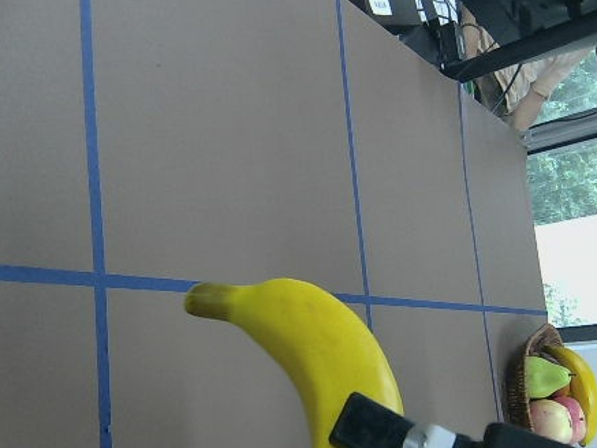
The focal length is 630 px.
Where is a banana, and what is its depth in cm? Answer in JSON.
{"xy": [584, 388], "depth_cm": 112.3}
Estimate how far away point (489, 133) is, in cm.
123.1
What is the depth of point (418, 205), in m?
0.914
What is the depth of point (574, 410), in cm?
110.5
